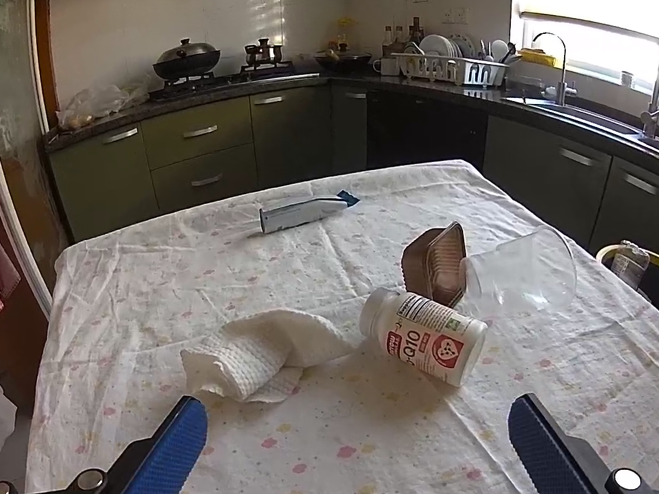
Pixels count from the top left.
[request] Suppose the image is cut in two down the middle and only the right piece is saved. Is the brown tray located at x=436, y=260 in the saved piece?
[reply] yes
[request] Which way would a fan aimed from the white pill bottle located at x=427, y=337 at the grey-blue wrapper push the air, right or left as seen by the camera?
[reply] left
[request] Suppose the white pill bottle located at x=427, y=337 and the grey-blue wrapper swapped positions. From the camera's view, which side of the grey-blue wrapper would the white pill bottle located at x=427, y=337 sit on, left or right?
[reply] left
[request] Which of the white pill bottle located at x=427, y=337 or the grey-blue wrapper could the wrist camera touch with a shorter straight move?
[reply] the white pill bottle
[request] If the camera faces along -z, as in OpenGL, which would have the smaller z coordinate, the grey-blue wrapper or the white pill bottle located at x=427, y=337?
[reply] the grey-blue wrapper
